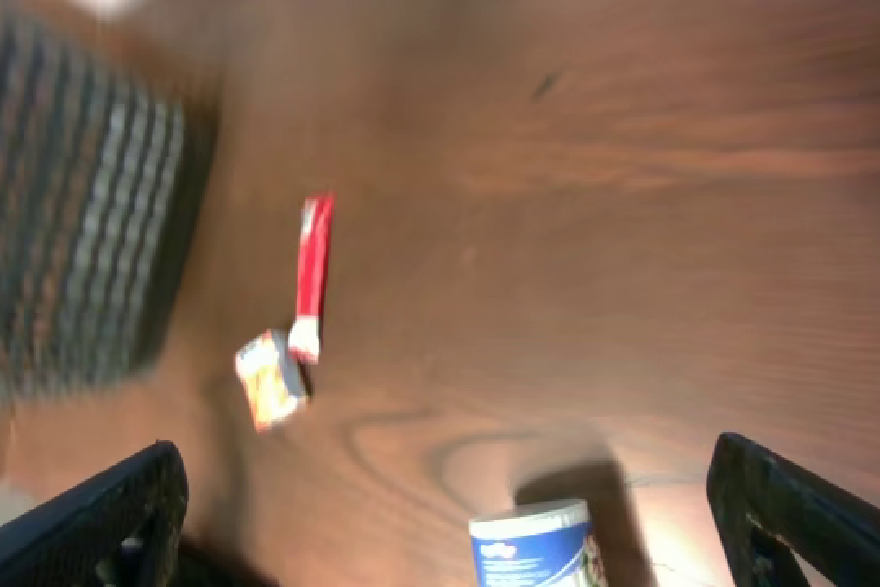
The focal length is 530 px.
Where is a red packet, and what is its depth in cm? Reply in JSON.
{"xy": [305, 343], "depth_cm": 50.6}
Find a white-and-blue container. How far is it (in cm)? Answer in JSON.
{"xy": [533, 540], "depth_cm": 29.2}
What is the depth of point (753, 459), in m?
0.08
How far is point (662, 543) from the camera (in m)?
0.32
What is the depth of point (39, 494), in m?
0.78
